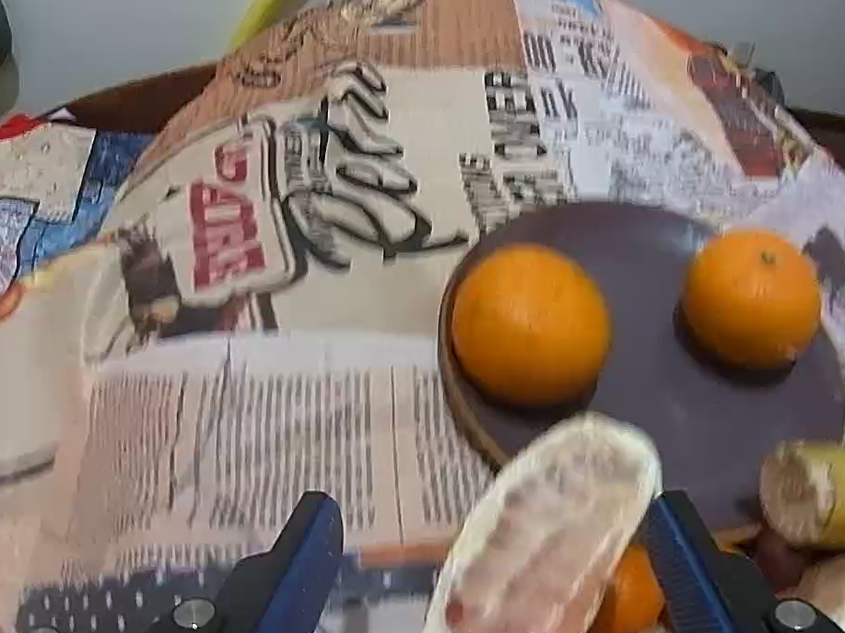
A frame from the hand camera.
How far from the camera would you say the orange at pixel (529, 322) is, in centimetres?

20.3 cm

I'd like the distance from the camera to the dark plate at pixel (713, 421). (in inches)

9.4 in

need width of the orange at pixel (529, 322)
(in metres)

0.061 m

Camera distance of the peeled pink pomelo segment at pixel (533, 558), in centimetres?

16.2 cm

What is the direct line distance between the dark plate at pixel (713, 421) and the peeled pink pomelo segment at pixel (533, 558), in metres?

0.119 m

